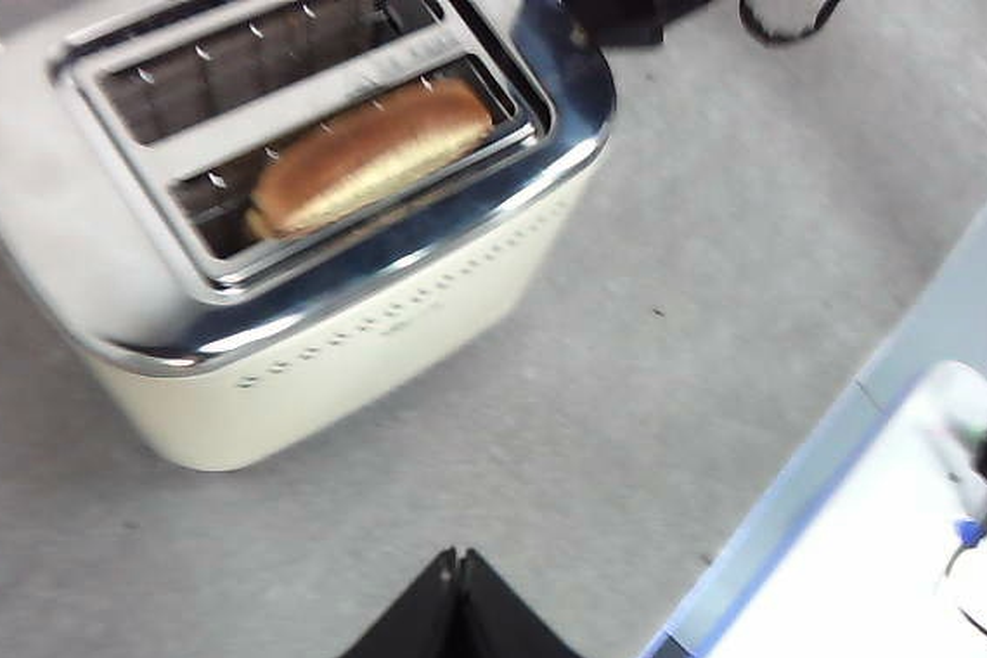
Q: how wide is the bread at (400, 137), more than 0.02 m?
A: yep
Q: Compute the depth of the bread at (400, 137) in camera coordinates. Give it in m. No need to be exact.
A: around 0.29 m
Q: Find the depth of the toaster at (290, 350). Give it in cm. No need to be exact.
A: around 30 cm
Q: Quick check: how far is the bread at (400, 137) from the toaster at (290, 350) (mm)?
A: around 90 mm
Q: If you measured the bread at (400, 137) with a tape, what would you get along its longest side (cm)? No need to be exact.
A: around 10 cm
